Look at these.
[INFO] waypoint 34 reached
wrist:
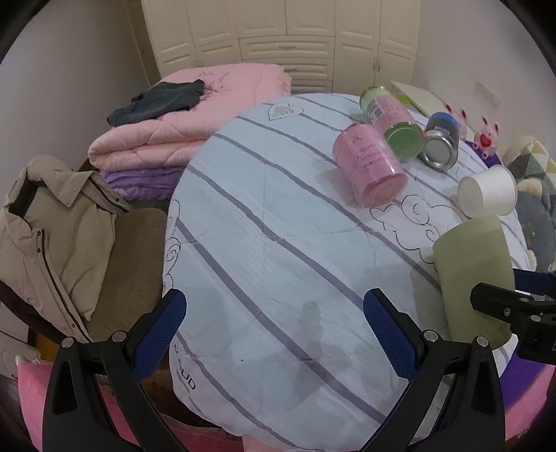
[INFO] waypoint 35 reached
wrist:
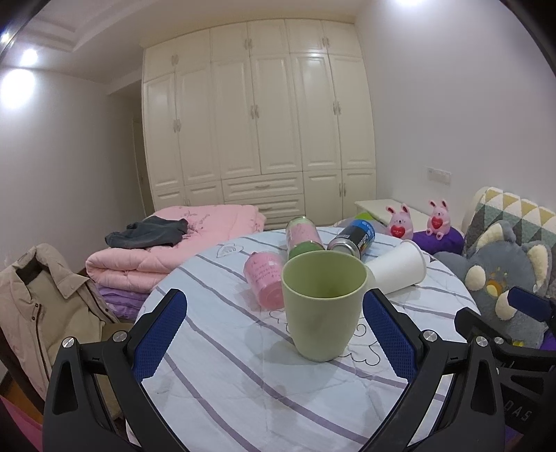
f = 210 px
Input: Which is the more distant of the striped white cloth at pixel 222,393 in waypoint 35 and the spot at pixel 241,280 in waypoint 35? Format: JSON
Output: {"result": "spot at pixel 241,280 in waypoint 35"}
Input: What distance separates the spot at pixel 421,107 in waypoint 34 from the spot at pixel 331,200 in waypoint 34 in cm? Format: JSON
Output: {"result_cm": 127.7}
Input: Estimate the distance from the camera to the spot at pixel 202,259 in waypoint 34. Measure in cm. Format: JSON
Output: {"result_cm": 18.2}
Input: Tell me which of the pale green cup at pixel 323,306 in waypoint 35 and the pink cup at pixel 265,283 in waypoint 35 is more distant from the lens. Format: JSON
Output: {"result": "pink cup"}
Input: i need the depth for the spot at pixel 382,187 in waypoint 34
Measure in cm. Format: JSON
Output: {"result_cm": 18.0}
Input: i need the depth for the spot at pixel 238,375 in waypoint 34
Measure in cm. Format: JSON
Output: {"result_cm": 12.8}
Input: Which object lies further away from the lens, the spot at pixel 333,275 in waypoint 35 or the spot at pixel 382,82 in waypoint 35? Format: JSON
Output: {"result": "spot at pixel 382,82 in waypoint 35"}
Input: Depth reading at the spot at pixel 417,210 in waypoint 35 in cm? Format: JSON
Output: {"result_cm": 138.3}
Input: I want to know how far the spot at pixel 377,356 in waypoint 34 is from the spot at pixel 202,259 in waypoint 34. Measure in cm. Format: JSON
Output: {"result_cm": 16.7}
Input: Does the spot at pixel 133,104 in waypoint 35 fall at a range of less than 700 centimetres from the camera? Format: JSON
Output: {"result": true}
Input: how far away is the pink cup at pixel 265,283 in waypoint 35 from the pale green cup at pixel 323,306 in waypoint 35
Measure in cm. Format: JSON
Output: {"result_cm": 13.1}
